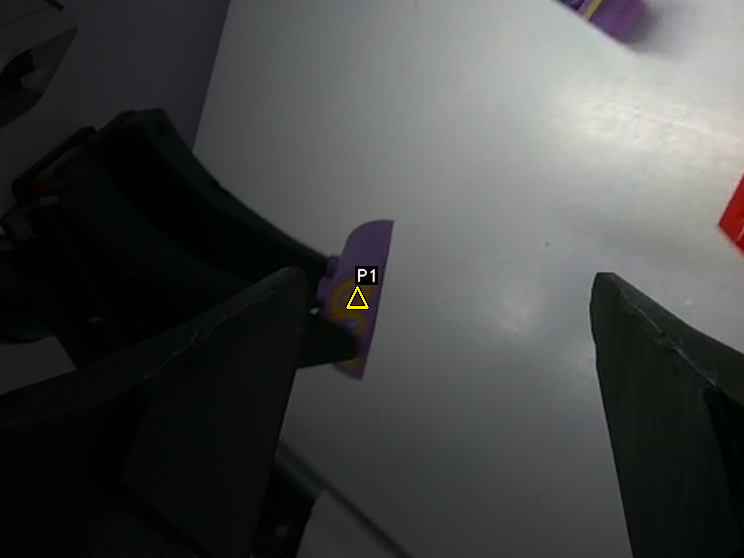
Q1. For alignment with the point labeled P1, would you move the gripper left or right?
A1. Left.

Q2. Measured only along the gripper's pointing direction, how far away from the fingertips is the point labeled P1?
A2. 5.0 cm.

